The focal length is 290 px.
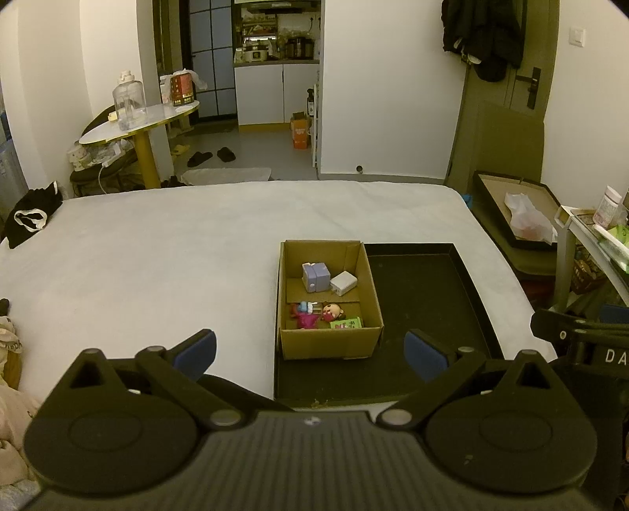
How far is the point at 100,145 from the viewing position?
1.343 m

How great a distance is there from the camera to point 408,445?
4.8 centimetres

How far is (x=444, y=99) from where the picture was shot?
1.517 m

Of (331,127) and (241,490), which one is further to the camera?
(331,127)

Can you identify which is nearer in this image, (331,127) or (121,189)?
(121,189)

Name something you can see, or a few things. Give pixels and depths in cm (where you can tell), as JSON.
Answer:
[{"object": "purple block", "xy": [315, 277], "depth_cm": 53.0}, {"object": "white charger", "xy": [343, 284], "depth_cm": 54.9}, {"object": "bed", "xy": [157, 256], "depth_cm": 65.5}, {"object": "cardboard box", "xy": [328, 338], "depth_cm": 40.4}, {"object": "pink toy", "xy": [305, 317], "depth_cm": 47.4}, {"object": "green packet", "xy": [347, 323]}]

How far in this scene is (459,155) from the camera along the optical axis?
1678mm

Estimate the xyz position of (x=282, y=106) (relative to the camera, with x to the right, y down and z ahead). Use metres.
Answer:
(-0.288, -1.554, 2.614)

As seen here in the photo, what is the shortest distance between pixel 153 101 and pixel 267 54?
1410mm

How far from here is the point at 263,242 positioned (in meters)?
0.696

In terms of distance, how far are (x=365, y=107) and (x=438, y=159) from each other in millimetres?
641

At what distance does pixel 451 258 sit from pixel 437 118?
1431 millimetres

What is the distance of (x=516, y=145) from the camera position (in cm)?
87.9

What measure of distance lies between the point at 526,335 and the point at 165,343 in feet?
2.352

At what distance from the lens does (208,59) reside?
258.6 cm

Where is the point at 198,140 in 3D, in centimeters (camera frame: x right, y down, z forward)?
(-116.5, -125.6, 265.6)

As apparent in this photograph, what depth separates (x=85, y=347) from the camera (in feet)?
1.449

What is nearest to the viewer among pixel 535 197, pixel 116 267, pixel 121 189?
pixel 116 267
